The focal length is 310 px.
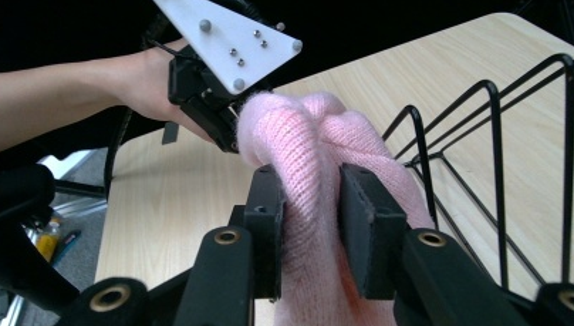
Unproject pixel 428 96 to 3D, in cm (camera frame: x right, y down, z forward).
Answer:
(17.2, -8.1, 37.8)

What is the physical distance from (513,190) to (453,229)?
7.0 cm

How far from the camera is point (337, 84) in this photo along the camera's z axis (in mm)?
428

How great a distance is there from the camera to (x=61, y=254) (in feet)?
3.84

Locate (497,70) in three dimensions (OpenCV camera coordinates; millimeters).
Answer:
(258, -113, 381)

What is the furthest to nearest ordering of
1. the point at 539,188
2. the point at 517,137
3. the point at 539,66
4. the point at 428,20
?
the point at 428,20
the point at 517,137
the point at 539,188
the point at 539,66

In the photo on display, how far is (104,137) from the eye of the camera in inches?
47.22

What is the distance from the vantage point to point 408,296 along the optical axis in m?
0.07

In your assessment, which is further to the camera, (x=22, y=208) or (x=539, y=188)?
(x=22, y=208)

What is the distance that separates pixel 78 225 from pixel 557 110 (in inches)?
58.71

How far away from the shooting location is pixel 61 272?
3.685ft

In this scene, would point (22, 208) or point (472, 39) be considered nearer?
point (22, 208)

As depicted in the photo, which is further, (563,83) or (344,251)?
(563,83)

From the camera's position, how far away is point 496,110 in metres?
0.14

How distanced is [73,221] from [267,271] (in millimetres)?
1494

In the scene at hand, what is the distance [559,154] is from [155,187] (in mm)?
432

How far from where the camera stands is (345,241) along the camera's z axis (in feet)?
0.31

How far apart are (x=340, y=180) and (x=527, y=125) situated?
31.7 cm

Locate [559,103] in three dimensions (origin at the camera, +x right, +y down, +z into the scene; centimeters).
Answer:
(28.8, -6.3, 33.1)

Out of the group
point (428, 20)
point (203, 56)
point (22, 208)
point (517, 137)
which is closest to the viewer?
point (203, 56)

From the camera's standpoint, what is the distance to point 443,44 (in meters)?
0.43

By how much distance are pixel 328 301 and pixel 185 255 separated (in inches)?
10.23

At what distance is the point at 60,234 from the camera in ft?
4.05
